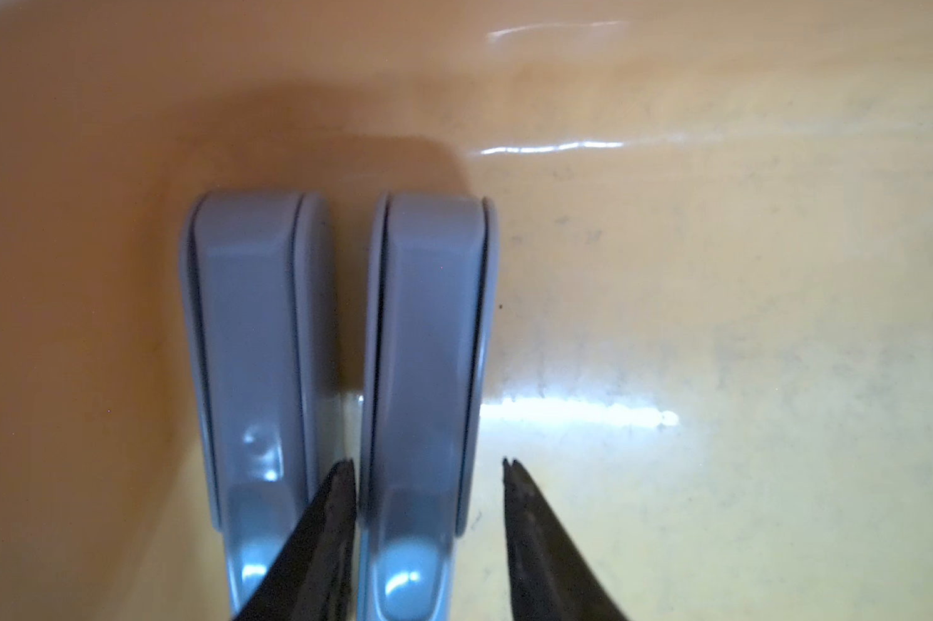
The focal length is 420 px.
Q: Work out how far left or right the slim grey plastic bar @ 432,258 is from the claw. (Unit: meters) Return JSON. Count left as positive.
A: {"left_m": -0.002}
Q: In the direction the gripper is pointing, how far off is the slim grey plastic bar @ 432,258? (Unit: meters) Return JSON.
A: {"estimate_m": 0.015}
